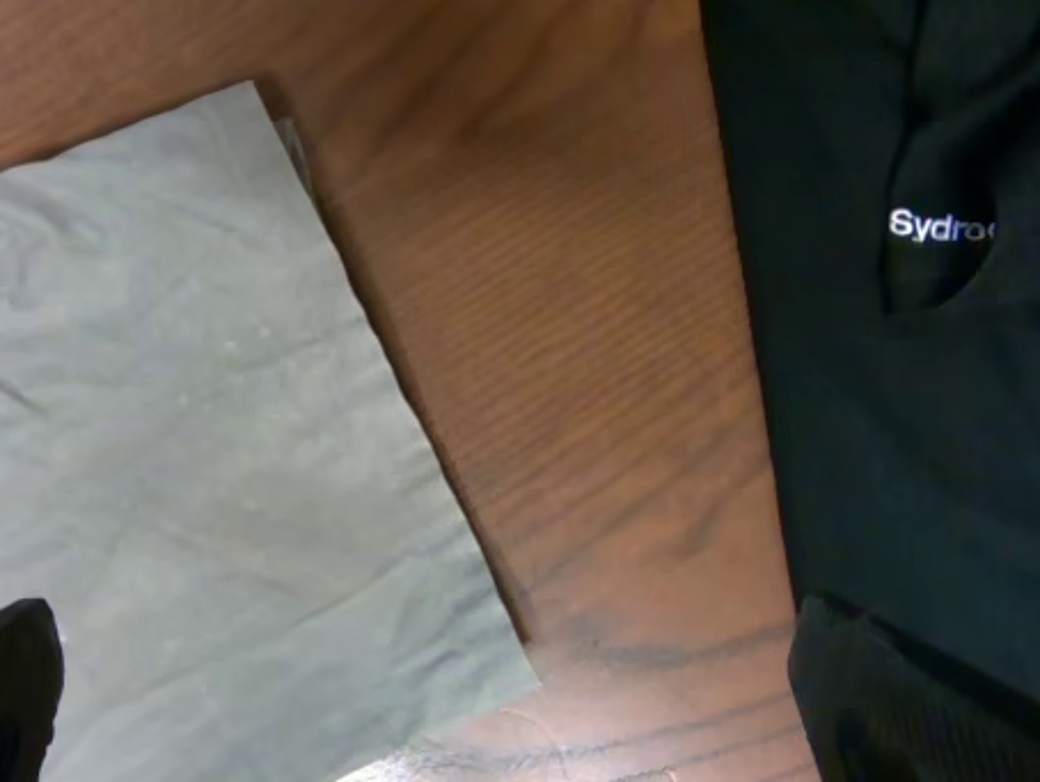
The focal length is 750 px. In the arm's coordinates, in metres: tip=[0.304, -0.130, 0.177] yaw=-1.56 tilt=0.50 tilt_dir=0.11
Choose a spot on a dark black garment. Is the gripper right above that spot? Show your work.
Dark black garment: at (942, 97)
Spot straight below the gripper: (449, 512)
Offset right in the picture ≈ 0.174 m
Offset up in the picture ≈ 0.148 m
Picture right, in the arm's axes = (cos(yaw), sin(yaw)) = (cos(-1.56), sin(-1.56)) = (0.011, -1.000)
Picture up, in the arm's axes = (-sin(yaw), cos(yaw)) = (1.000, 0.011)
Move = offset right × picture right + offset up × picture up = 0.174 × (0.011, -1.000) + 0.148 × (1.000, 0.011) = (0.150, -0.172) m
Target = tip + move = (0.304, -0.130) + (0.150, -0.172) = (0.454, -0.302) m
Length of the move = √(0.150² + (-0.172)²) = 0.228 m
Lined up (within 0.02 m)? 0.228 ≥ 0.02, so no
